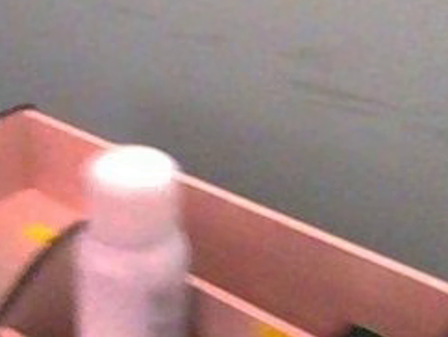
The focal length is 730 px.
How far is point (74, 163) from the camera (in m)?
0.42
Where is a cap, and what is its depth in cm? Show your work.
Location: (130, 182)
Edges: (132, 145), (132, 247)
Size in the image = 247 - 145 = 102 px
Physical size ~ 3.8 cm
Depth = focal length * physical size / size in the image = 730 * 3.8 / 102 = 27.2 cm
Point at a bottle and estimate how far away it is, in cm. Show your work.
Location: (130, 247)
Edges: (76, 275), (186, 277)
Size in the image = sqrt((186 - 76)**2 + (277 - 275)**2) = 110 px
Physical size ~ 4.2 cm
Depth = focal length * physical size / size in the image = 730 * 4.2 / 110 = 27.9 cm
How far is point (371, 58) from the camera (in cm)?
38.9
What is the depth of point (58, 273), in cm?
33.4
